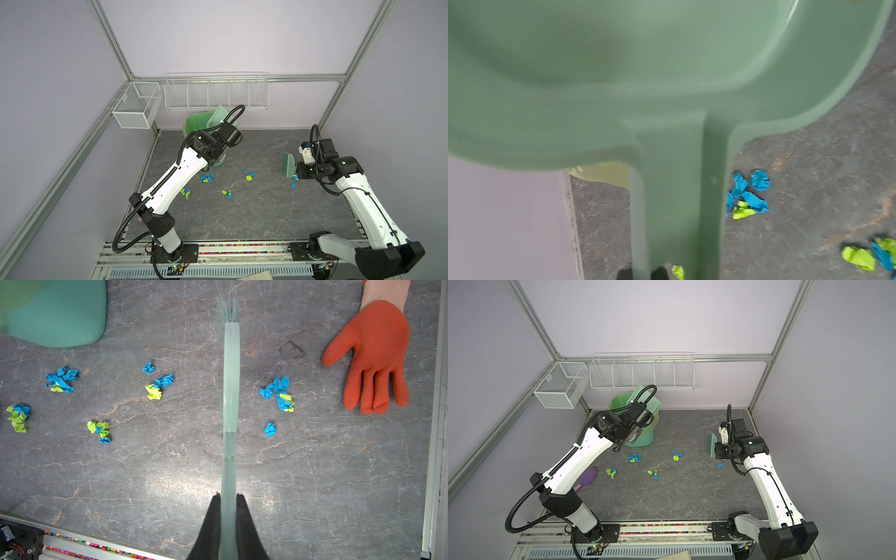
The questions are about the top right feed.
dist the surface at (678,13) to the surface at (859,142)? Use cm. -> Estimated: 33.7 cm.
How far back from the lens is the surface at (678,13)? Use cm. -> That's 9.2 cm.
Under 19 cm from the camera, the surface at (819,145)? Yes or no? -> no
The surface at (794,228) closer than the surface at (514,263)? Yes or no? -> yes
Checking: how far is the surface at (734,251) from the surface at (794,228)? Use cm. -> The distance is about 8.7 cm.
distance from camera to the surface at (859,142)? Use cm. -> 34.6 cm.
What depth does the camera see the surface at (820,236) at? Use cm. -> Around 35.2 cm.
